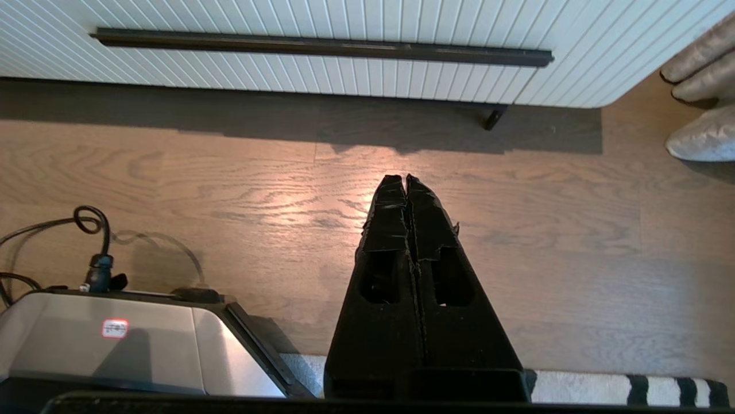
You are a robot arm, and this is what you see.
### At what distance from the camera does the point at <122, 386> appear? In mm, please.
428 mm

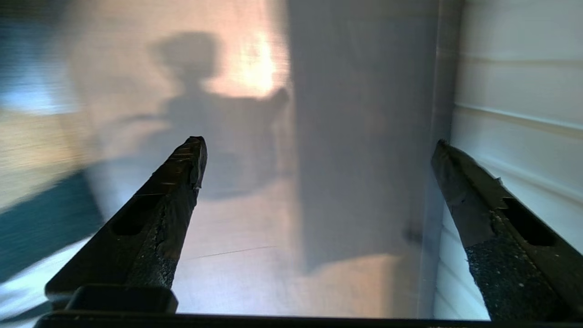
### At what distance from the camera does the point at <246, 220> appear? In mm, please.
440 mm

